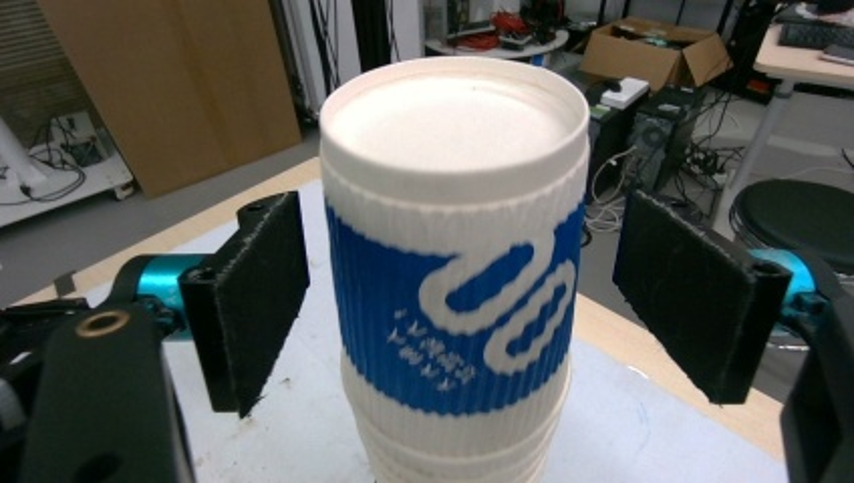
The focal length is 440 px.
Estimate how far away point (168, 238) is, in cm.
65.8
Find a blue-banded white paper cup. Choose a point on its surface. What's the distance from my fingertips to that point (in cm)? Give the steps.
Where the fingertips would meet: pixel (462, 266), depth ≈ 11.2 cm
Blue-banded white paper cup: pixel (454, 149), depth ≈ 9.3 cm
Forward = object depth - fingertip depth = 9.3 - 11.2 = -1.9 cm
Right of the fingertips ≈ -0.3 cm
Down from the fingertips ≈ -2.6 cm
Distance = √(forward² + right² + down²) = √((-1.9)² + (-0.3)² + (-2.6)²) = 3.2 cm
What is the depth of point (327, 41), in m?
1.28
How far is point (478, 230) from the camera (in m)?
0.09
